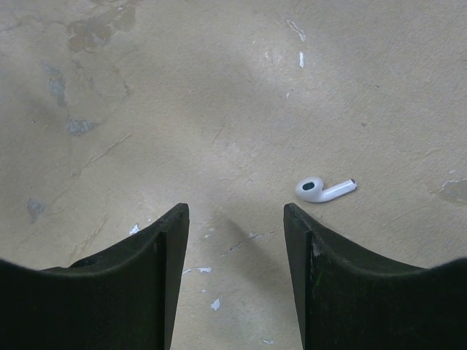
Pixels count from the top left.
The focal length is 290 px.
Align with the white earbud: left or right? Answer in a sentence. With the gripper as reference, the white earbud sits to the right.
